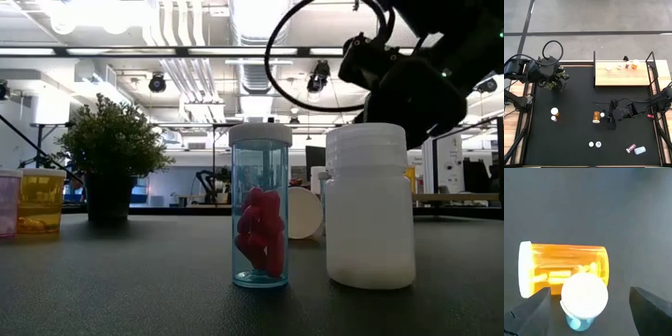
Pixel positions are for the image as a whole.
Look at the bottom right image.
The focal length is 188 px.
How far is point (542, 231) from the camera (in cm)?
20.2
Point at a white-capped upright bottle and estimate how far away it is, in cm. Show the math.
Pixel: (583, 301)
Opposite edges: (563, 285), (598, 314)
Apparent size = √((598 − 563)² + (314 − 285)²) = 45 px
Actual size ≈ 2.5 cm
Distance = focal length × actual size / apparent size = 188 × 2.5 / 45 = 10.4 cm
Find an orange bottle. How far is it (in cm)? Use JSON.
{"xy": [564, 271], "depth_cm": 15.2}
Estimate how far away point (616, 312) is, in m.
0.163
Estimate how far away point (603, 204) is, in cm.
22.5
